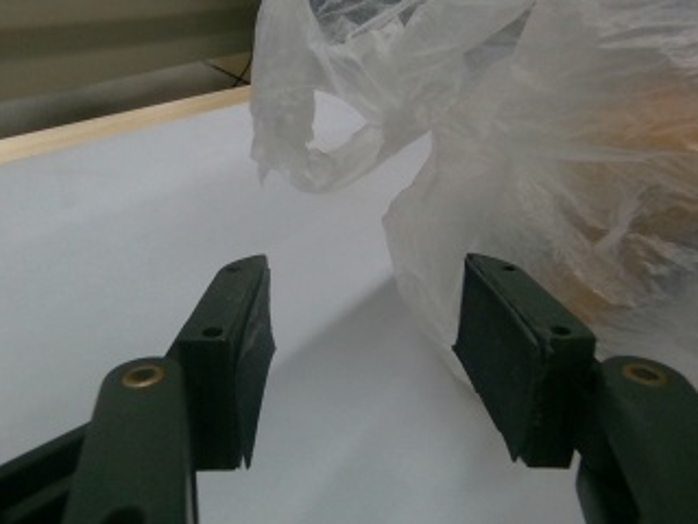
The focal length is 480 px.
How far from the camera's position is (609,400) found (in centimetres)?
6.4

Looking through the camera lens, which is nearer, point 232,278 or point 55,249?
point 232,278

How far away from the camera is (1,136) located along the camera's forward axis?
4.503 feet

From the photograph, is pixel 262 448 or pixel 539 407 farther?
pixel 262 448

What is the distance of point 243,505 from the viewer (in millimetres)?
166

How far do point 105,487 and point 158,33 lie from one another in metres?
1.696

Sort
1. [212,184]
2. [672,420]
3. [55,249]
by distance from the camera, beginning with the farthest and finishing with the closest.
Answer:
1. [212,184]
2. [55,249]
3. [672,420]

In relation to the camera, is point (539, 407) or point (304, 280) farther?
point (304, 280)

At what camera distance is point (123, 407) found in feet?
0.203

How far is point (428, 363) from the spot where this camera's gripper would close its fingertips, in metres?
0.129

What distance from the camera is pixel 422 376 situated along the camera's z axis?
22.4 cm

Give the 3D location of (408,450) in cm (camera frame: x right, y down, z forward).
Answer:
(2.4, 7.7, 19.5)

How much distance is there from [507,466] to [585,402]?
145mm

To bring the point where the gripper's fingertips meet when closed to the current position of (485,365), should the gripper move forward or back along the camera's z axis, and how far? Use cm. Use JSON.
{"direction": "back", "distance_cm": 2.6}

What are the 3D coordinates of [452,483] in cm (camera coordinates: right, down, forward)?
(4.0, 8.7, 18.8)

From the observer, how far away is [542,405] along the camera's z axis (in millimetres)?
73

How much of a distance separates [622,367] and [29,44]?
1532mm

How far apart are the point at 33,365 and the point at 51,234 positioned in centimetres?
8.8

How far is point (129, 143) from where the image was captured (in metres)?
0.331

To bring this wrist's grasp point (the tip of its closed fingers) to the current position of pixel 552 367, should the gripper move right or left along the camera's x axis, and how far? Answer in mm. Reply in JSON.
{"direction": "right", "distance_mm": 27}

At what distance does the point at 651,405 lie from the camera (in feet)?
0.205

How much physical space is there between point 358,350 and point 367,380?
0.017 meters

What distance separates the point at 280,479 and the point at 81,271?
14.5 centimetres

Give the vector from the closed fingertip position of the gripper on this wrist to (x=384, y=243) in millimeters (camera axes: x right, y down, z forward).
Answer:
(19, -19, 181)

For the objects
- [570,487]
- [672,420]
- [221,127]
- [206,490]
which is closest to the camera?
[672,420]

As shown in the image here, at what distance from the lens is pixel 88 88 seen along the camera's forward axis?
5.017ft

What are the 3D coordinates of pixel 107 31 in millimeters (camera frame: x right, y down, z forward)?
(-701, -669, 1327)
